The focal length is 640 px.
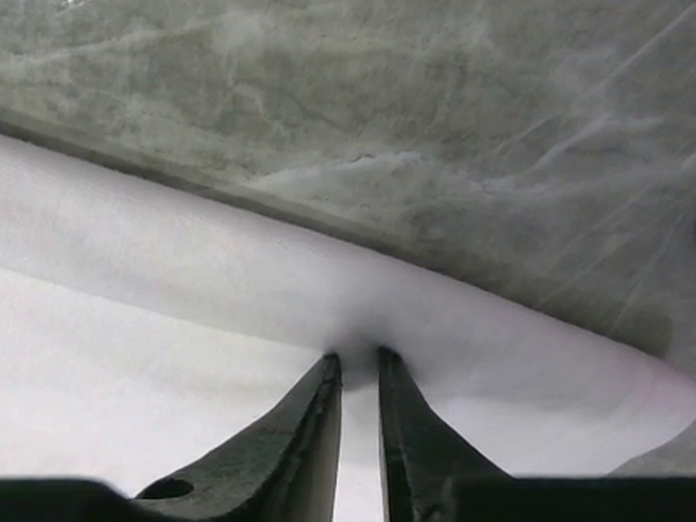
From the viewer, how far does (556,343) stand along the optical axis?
14.3 cm

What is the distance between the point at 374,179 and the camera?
0.116 m

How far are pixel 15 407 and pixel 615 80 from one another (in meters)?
0.153

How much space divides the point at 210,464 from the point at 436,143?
0.064 meters

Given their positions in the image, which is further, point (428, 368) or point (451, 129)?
point (428, 368)

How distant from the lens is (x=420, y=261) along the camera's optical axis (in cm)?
13.0

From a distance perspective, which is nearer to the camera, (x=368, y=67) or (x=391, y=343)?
(x=368, y=67)

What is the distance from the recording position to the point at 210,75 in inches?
4.06

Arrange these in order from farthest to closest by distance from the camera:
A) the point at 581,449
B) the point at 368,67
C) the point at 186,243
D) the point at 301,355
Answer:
the point at 581,449 > the point at 301,355 > the point at 186,243 > the point at 368,67

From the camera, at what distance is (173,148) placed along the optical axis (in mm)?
112

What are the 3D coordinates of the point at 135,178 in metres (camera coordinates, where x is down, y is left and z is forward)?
(-0.015, 0.037, 0.115)

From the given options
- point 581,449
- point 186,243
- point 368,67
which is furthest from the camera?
point 581,449

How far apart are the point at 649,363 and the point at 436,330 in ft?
0.183

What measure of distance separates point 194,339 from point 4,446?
71 millimetres

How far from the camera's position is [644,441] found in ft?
0.557

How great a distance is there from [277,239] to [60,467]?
106mm

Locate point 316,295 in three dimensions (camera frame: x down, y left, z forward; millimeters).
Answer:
(7, 6, 133)

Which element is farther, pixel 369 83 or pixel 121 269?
pixel 121 269

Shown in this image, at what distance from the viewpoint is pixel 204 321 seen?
0.457 ft

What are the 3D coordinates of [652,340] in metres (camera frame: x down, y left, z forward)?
(0.019, -0.072, 0.147)

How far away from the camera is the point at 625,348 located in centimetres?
14.7

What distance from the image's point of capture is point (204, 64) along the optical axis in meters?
0.102

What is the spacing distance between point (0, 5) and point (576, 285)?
114mm
